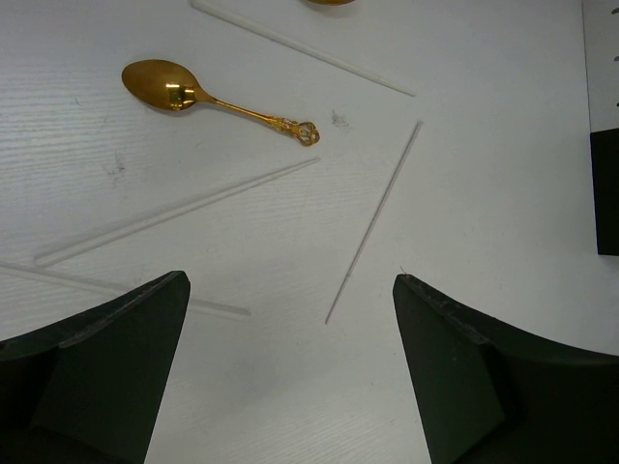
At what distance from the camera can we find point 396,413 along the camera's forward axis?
0.405 m

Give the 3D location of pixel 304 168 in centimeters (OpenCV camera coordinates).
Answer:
(-0.1, -6.2, 34.0)

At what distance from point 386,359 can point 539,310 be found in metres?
0.273

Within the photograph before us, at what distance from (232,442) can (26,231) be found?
22.8 centimetres

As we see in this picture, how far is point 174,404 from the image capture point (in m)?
0.296

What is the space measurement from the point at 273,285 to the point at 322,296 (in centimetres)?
5.2

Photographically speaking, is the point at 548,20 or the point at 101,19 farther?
the point at 548,20

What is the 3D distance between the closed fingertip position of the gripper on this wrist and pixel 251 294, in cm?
18.0

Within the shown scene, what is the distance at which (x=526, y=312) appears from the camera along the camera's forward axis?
19.94 inches

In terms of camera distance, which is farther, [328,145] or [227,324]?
[328,145]

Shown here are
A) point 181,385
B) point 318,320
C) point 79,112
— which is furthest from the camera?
point 318,320

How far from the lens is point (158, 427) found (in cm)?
29.0

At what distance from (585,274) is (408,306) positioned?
592 mm

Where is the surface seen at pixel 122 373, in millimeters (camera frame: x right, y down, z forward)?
(-48, 36, 98)

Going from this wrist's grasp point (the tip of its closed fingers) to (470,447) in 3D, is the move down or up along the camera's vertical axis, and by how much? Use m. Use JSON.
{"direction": "down", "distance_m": 0.030}

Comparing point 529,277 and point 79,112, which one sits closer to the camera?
point 79,112

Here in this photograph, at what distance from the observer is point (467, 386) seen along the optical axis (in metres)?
0.086

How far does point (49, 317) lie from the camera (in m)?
0.254

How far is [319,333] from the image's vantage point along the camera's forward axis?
356 millimetres

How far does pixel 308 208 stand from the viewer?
344 mm

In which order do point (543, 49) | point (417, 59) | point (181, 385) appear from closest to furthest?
point (181, 385) < point (417, 59) < point (543, 49)

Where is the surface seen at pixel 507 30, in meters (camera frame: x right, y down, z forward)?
(0.250, -0.258, 0.464)

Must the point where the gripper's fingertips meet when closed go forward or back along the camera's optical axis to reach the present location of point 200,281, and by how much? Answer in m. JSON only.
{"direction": "forward", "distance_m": 0.152}

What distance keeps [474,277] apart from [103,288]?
39.4 cm

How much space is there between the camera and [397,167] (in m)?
0.391

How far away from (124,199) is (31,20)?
12.6cm

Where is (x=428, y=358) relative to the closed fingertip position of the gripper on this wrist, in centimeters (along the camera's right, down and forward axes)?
(4.2, 1.9, -3.7)
